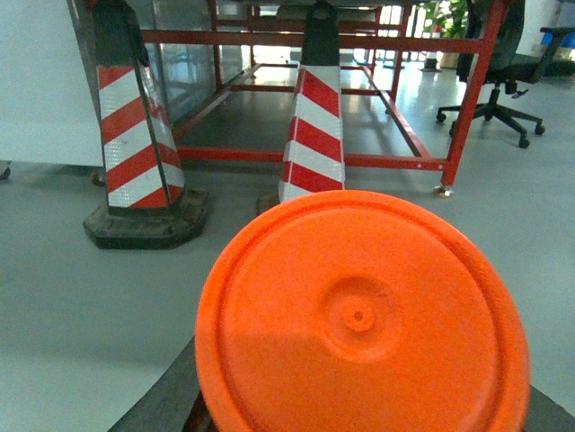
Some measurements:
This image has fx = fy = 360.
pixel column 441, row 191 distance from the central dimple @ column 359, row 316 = 153 cm
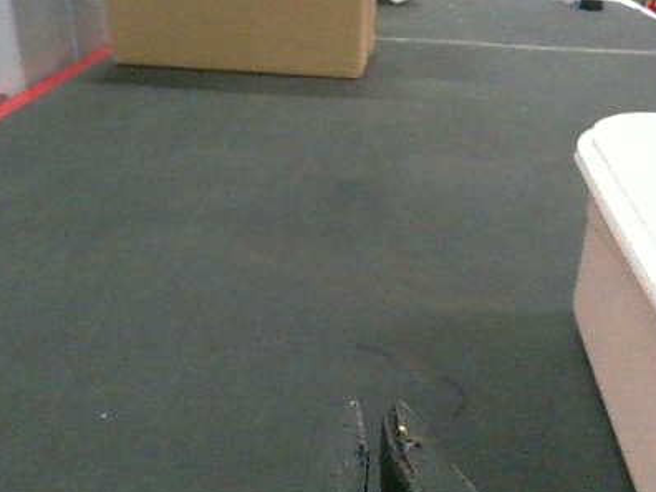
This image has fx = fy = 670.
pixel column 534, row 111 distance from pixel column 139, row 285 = 71 cm
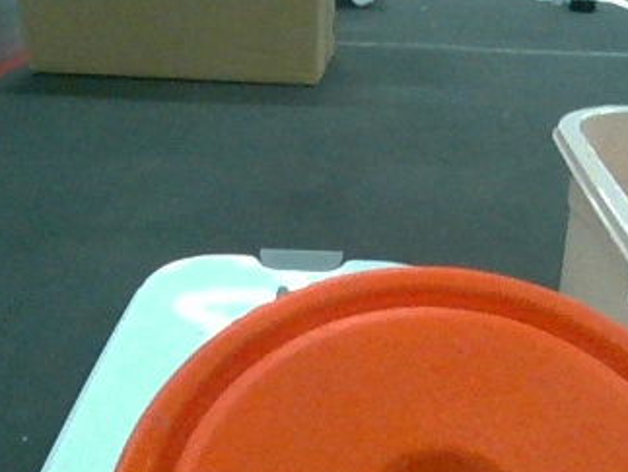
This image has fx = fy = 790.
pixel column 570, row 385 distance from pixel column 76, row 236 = 69 cm
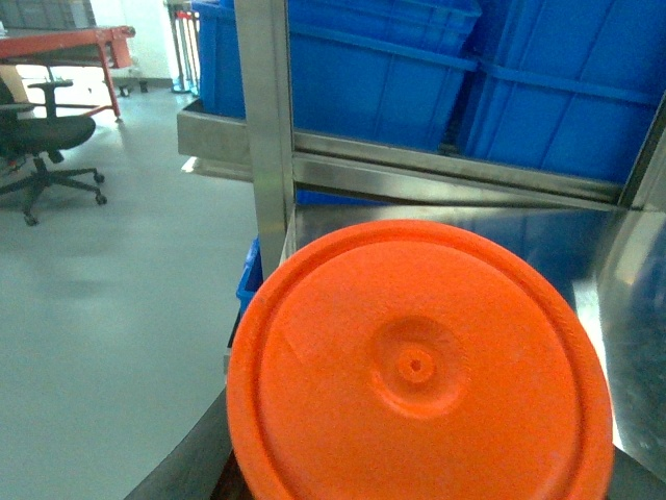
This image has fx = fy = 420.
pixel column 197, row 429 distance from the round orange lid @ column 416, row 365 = 4 cm
